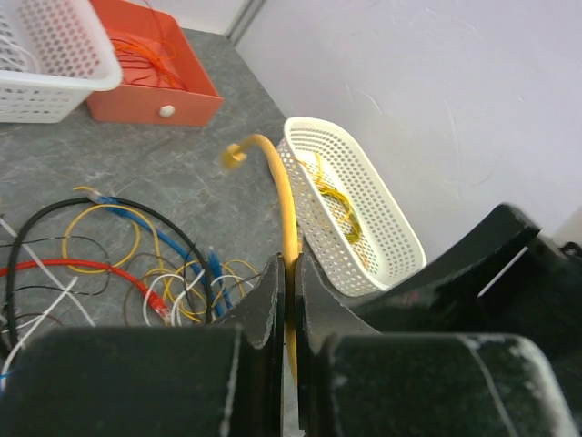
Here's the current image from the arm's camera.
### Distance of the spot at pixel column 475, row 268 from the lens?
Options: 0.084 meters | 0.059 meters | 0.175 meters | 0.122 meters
0.175 meters

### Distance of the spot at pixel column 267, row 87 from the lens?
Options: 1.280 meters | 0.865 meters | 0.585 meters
0.865 meters

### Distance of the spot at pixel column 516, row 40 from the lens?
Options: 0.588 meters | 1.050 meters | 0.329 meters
0.588 meters

